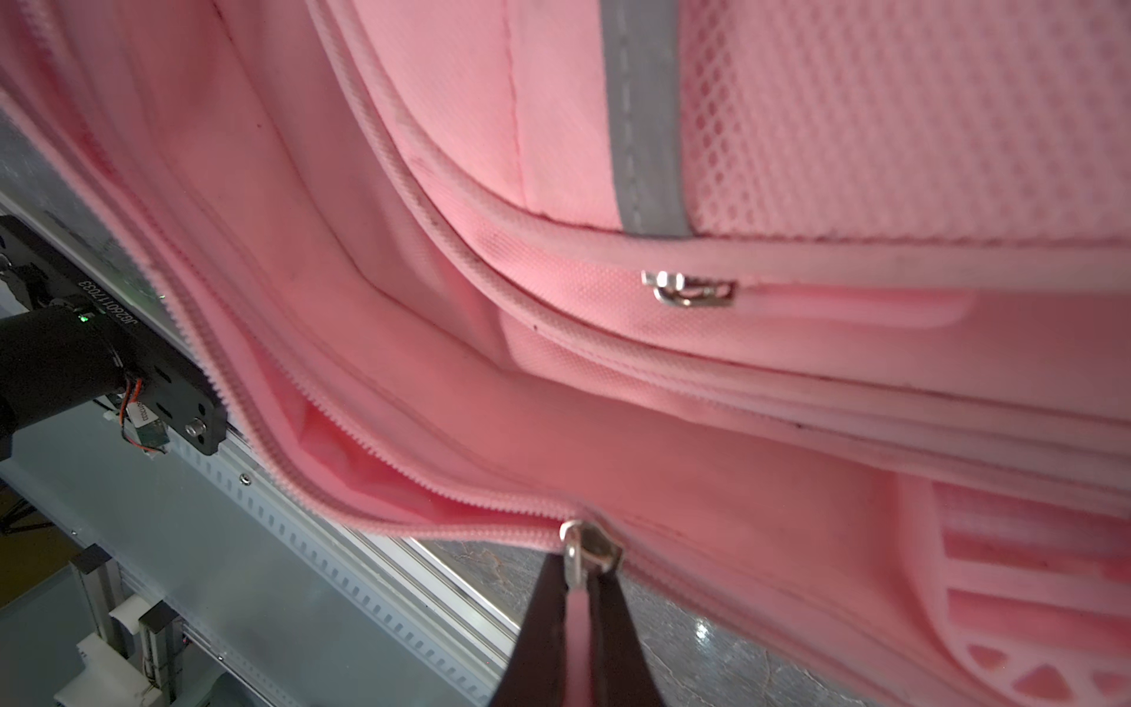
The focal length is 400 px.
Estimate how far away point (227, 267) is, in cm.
9.5
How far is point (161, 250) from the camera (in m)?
0.086
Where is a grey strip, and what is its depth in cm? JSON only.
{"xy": [650, 101], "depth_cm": 5.1}
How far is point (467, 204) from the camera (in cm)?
7.5
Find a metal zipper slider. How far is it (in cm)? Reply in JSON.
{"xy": [591, 553], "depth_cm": 8.2}
